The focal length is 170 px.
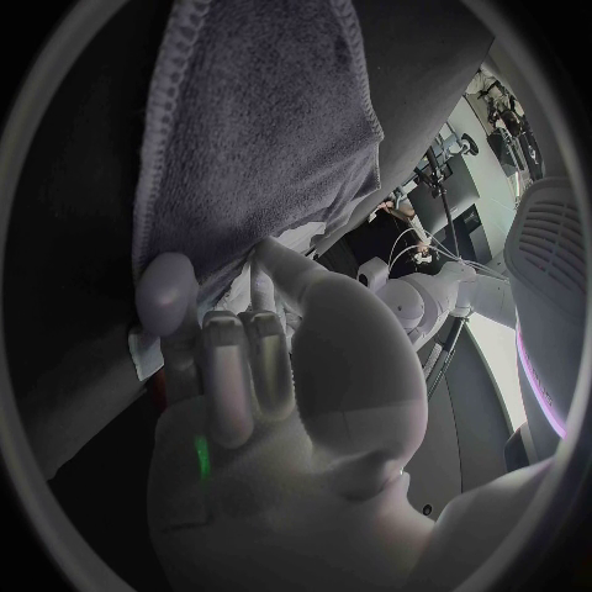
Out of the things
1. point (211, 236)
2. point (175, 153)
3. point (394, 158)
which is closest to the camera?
point (175, 153)

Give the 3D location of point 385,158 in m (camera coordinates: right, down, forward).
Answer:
(0.120, -0.139, 0.164)

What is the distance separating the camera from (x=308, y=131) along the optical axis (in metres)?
0.057

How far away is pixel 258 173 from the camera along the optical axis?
6.2cm

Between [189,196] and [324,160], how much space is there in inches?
2.85

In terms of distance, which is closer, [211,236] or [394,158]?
[211,236]

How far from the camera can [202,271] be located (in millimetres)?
93

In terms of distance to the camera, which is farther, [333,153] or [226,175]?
[333,153]

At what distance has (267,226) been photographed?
0.103 meters

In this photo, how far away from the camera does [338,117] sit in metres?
0.058

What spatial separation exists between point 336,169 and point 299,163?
3.9 cm

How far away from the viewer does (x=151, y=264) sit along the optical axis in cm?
5.0

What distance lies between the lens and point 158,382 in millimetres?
207

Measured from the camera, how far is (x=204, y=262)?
86mm

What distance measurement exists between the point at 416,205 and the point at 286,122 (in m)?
1.368

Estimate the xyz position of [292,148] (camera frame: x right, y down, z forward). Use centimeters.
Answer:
(0.1, -5.1, 6.2)

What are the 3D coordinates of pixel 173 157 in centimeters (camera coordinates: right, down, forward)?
(-3.1, -3.0, 3.2)

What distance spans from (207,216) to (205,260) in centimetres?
3.0

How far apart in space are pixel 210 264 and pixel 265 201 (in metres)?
0.044

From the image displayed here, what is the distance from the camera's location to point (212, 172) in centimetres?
4.6

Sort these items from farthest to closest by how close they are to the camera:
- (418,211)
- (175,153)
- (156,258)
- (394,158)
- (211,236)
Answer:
1. (418,211)
2. (394,158)
3. (211,236)
4. (156,258)
5. (175,153)

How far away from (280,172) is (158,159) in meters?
0.054
